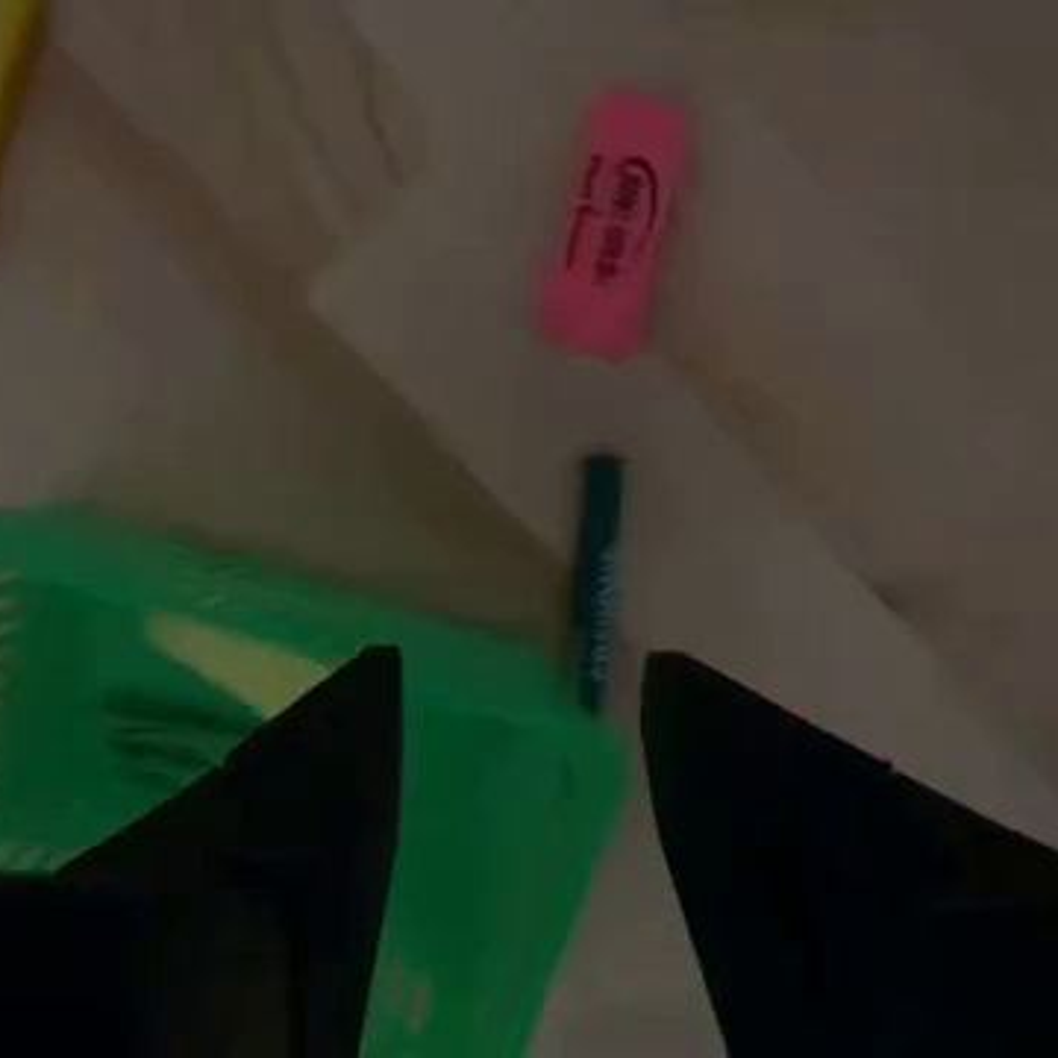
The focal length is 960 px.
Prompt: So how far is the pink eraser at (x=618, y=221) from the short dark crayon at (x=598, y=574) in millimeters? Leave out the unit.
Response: 76

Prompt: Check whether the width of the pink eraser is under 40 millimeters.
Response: yep

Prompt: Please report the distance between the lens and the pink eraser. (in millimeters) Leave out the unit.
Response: 196

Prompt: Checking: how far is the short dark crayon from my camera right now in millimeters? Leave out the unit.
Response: 215

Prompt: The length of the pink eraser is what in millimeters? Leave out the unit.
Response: 52

